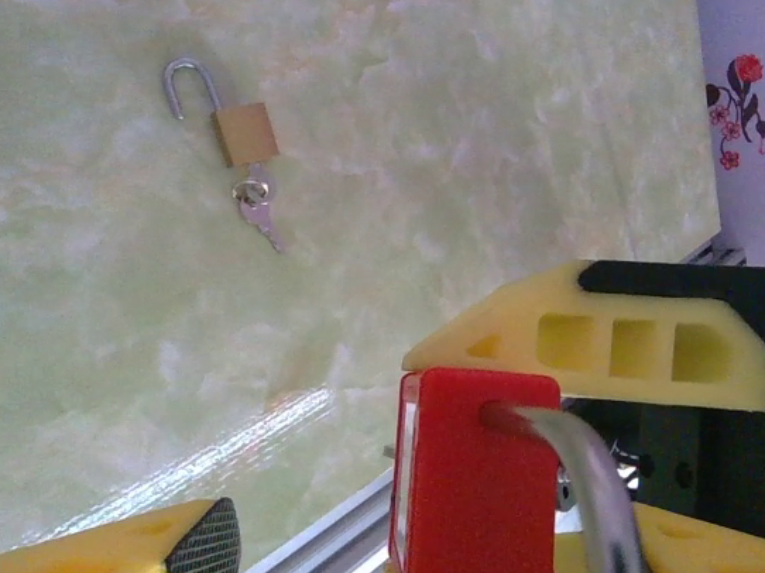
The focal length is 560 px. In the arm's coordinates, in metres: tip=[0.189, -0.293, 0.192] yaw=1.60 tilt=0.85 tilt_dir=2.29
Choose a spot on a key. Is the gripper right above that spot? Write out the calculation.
Key: at (258, 215)
Spot straight below the gripper: (414, 493)
Error right in the picture ≈ 0.052 m (measured in the arm's xy plane; from this camera angle, the point appears left of the landing spot)
Error up in the picture ≈ 0.078 m
Picture right, in the arm's axes = (cos(yaw), sin(yaw)) = (cos(1.60), sin(1.60)) = (-0.029, 1.000)
Picture up, in the arm's axes = (-sin(yaw), cos(yaw)) = (-1.000, -0.029)
Move = error right · picture right + error up · picture up = 0.052 · (-0.029, 1.000) + 0.078 · (-1.000, -0.029) = (-0.080, 0.050) m
Target = tip + move = (0.189, -0.293) + (-0.080, 0.050) = (0.109, -0.243) m
Distance to move = √((-0.080)² + 0.050²) = 0.094 m
Lined up (within 0.02 m)? 0.094 ≥ 0.02, so no
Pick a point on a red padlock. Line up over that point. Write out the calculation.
Red padlock: at (479, 518)
Spot straight below the gripper: (414, 493)
Error right in the picture ≈ -0.006 m (measured in the arm's xy plane; from this camera angle, the point appears right of the landing spot)
Error up in the picture ≈ 0.003 m
Picture right, in the arm's axes = (cos(yaw), sin(yaw)) = (cos(1.60), sin(1.60)) = (-0.029, 1.000)
Picture up, in the arm's axes = (-sin(yaw), cos(yaw)) = (-1.000, -0.029)
Move = error right · picture right + error up · picture up = -0.006 · (-0.029, 1.000) + 0.003 · (-1.000, -0.029) = (-0.003, -0.006) m
Target = tip + move = (0.189, -0.293) + (-0.003, -0.006) = (0.186, -0.299) m
Distance to move = √((-0.003)² + (-0.006)²) = 0.007 m
Lined up to begin with (within 0.02 m)? 0.007 < 0.02, so yes
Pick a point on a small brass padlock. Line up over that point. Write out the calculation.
Small brass padlock: at (243, 131)
Spot straight below the gripper: (414, 493)
Error right in the picture ≈ 0.040 m (measured in the arm's xy plane; from this camera angle, the point appears left of the landing spot)
Error up in the picture ≈ 0.112 m
Picture right, in the arm's axes = (cos(yaw), sin(yaw)) = (cos(1.60), sin(1.60)) = (-0.029, 1.000)
Picture up, in the arm's axes = (-sin(yaw), cos(yaw)) = (-1.000, -0.029)
Move = error right · picture right + error up · picture up = 0.040 · (-0.029, 1.000) + 0.112 · (-1.000, -0.029) = (-0.113, 0.037) m
Target = tip + move = (0.189, -0.293) + (-0.113, 0.037) = (0.076, -0.256) m
Distance to move = √((-0.113)² + 0.037²) = 0.119 m
Lined up to begin with (within 0.02 m)? 0.119 ≥ 0.02, so no
